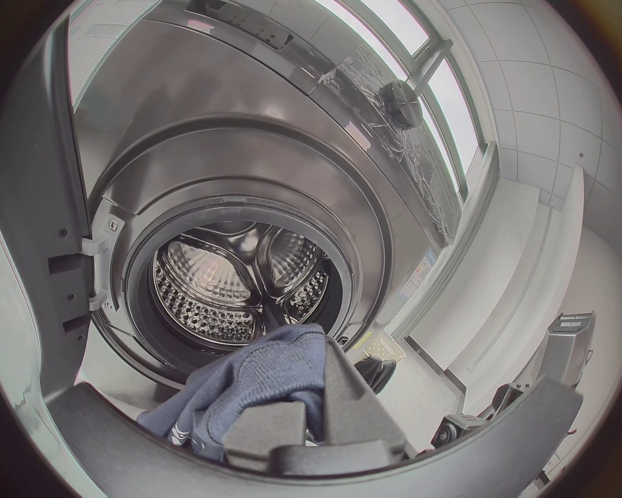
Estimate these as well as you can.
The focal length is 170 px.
depth to point (x=418, y=196): 8 in
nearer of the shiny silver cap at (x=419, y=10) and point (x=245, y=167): not in view
